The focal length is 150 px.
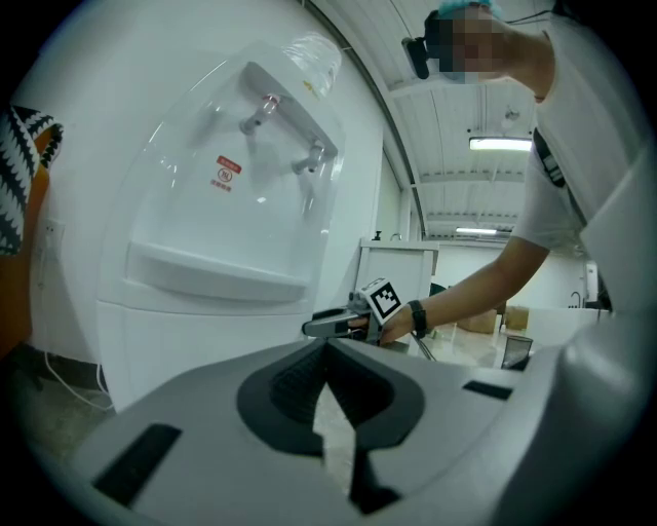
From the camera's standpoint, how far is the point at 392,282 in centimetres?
90.9

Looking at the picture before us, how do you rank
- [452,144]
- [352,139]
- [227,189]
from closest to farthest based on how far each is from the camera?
[227,189] → [352,139] → [452,144]

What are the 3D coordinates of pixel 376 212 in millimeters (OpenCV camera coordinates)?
(433, -449, 1299)

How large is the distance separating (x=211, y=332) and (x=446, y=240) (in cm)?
593.8

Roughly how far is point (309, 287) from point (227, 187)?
199mm

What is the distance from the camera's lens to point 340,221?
0.856 m

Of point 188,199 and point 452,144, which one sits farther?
point 452,144

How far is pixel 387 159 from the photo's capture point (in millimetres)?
2141

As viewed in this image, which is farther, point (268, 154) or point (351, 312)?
point (351, 312)

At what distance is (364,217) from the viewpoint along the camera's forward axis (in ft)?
3.655

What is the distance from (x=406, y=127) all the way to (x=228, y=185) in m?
2.765

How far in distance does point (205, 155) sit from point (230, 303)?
18.3cm

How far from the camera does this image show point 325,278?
78.1 cm

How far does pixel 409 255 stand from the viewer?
2.890 feet

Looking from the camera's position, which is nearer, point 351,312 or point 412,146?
point 351,312

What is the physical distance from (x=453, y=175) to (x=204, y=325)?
3.774m

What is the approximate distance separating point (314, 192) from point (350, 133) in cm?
101.7

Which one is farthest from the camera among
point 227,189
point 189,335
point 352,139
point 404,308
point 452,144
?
point 452,144

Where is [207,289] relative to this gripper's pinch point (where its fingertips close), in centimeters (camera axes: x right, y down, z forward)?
(-12.7, -2.7, 2.1)

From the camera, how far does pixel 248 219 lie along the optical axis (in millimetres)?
199

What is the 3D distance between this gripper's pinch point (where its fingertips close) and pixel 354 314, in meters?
0.173

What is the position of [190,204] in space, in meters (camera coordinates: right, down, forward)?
(-0.155, -0.066, 0.135)

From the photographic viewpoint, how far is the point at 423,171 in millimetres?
2481

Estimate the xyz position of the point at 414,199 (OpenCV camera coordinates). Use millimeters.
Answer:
(2025, -1471, 3186)

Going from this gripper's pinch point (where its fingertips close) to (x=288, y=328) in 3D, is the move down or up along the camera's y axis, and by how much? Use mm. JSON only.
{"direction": "down", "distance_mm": 55}

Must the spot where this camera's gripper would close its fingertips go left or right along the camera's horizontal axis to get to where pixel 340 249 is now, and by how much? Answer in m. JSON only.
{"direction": "right", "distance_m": 0.066}

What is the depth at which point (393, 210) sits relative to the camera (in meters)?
2.413
